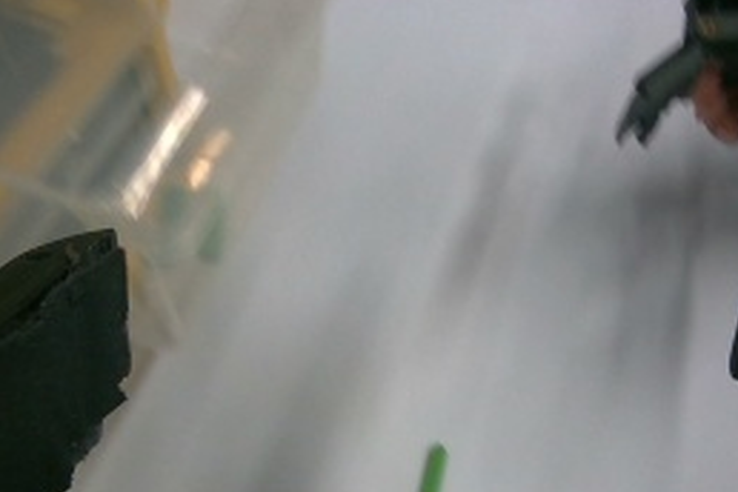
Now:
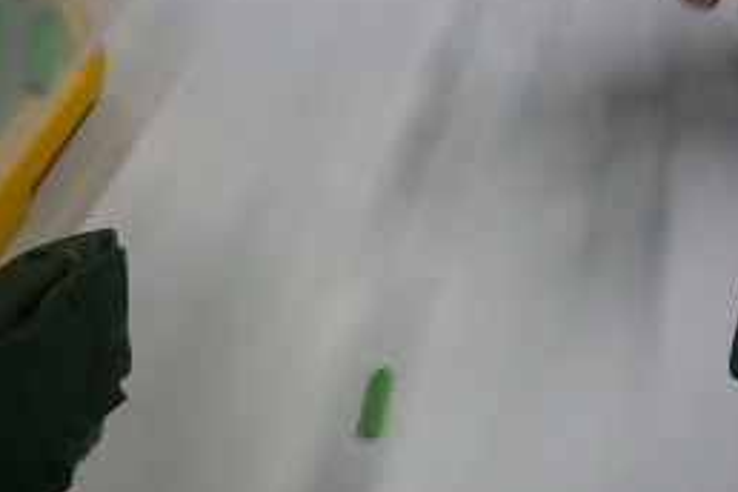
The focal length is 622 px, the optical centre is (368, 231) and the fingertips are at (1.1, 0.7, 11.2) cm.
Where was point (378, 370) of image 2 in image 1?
[435, 445]
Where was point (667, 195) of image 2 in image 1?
[690, 295]
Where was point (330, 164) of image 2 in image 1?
[395, 255]
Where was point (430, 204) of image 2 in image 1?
[481, 294]
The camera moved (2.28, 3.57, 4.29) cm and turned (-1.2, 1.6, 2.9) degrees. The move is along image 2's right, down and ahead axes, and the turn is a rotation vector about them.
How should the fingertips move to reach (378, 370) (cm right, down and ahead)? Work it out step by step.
In image 1: (435, 445)
Lens distortion: small
With the camera's turn undone = (435, 445) rotated by (1.2, -1.6, -2.9) degrees = (427, 427)
Shift in y = 427 - 370 = 57 px
Pixels from centre = 427 - 231 = 196 px
Depth = (focal length · move down - pixels from centre · move ahead) / shift = (622 · 3.57 - 196 · 4.29) / 57 = (2220.54 - 840.84) / 57 = 1379.7 / 57 = 24.2 cm
Right of the camera = (x - centre x) · depth / focal length = (378 - 368) · 24.2 / 622 = 0.4 cm
Down from the camera = (y - centre y) · depth / focal length = (370 - 231) · 24.2 / 622 = 5.4 cm
From the fingertips = (right, down, depth) - fingertips = (0.4, 5.4, 24.2) - (1.1, 0.7, 11.2) = (-0.7, 4.7, 13.0) cm
Between the fingers? no
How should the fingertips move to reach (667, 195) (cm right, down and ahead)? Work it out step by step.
In image 1: (690, 295)
Lens distortion: small
With the camera's turn undone = (690, 295) rotated by (1.2, -1.6, -2.9) degrees = (670, 265)
Shift in y = 265 - 195 = 70 px
Pixels from centre = 265 - 231 = 34 px
Depth = (focal length · move down - pixels from centre · move ahead) / shift = (622 · 3.57 - 34 · 4.29) / 70 = (2220.54 - 145.86) / 70 = 2074.68 / 70 = 29.6 cm
Right of the camera ≈ 14.4 cm
Down from the camera ≈ -1.7 cm
From the fingertips = (right, down, depth) - fingertips = (14.4, -1.7, 29.6) - (1.1, 0.7, 11.2) = (13.3, -2.4, 18.4) cm
Between the fingers? no
